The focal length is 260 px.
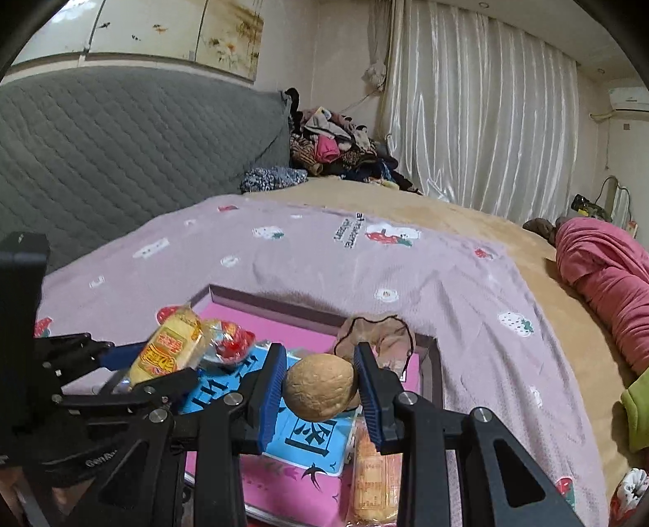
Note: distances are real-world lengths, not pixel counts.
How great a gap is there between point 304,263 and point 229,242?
17.7 cm

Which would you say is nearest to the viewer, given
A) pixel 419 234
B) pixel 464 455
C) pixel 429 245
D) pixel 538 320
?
pixel 464 455

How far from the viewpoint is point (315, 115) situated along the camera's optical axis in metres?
1.713

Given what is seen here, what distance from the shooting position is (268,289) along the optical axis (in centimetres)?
36.6

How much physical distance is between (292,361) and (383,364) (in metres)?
0.104

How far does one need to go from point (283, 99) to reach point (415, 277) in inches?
63.97

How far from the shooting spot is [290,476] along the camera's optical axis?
147 millimetres

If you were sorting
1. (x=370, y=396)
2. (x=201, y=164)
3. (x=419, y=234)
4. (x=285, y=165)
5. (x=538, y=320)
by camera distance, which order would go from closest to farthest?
(x=370, y=396), (x=538, y=320), (x=419, y=234), (x=201, y=164), (x=285, y=165)

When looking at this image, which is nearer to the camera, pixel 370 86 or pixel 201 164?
pixel 201 164

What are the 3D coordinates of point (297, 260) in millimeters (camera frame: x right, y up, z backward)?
(-48, 6, -457)

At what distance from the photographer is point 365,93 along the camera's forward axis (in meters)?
2.118

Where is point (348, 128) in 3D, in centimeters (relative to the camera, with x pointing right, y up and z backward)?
(18.9, 106.8, -180.2)

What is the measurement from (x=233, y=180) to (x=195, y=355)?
3.476 ft

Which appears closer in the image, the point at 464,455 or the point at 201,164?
the point at 464,455

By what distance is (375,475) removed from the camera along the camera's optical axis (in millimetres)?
131

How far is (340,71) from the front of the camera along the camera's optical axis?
2.080 metres

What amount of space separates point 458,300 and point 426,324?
0.328 feet

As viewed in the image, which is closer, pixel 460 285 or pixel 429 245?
pixel 460 285

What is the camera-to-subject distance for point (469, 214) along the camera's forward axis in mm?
1112

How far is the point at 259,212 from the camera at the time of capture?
2.302 ft

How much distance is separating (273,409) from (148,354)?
12.9 centimetres

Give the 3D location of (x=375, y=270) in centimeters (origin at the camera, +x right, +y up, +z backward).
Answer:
(8.9, -1.2, -44.4)

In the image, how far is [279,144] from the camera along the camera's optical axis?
4.694ft
